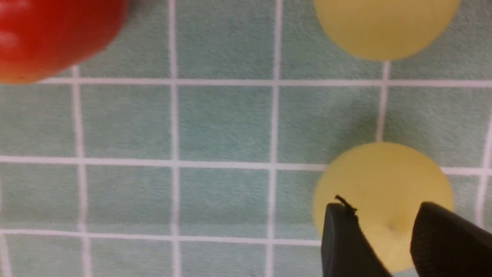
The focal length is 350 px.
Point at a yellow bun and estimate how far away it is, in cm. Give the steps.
Pixel: (381, 30)
Endpoints: (324, 30), (444, 30)
Size in the image = 444 - 324 = 120 px
Actual size ≈ 4.3 cm
Depth = focal length × actual size / size in the image = 350 × 4.3 / 120 = 12.5 cm
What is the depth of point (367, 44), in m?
0.13
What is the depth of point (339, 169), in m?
0.14
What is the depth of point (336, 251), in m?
0.08
